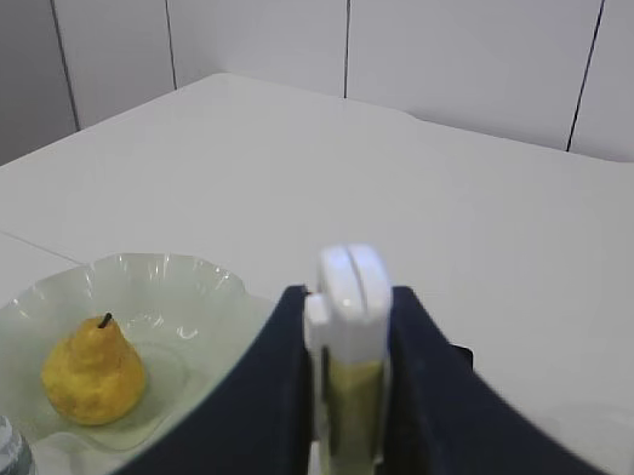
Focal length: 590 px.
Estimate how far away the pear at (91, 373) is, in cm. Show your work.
Real span ≈ 7.2 cm
Endpoints: (67, 338), (121, 417)
Span in pixels = sqrt((121 - 67)^2 + (417 - 338)^2) = 96 px
Distance from the camera = focal length * real span / span in pixels = 590 * 7.2 / 96 = 44.2 cm
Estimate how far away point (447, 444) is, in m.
0.068
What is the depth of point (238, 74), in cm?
123.1
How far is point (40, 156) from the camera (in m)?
0.873
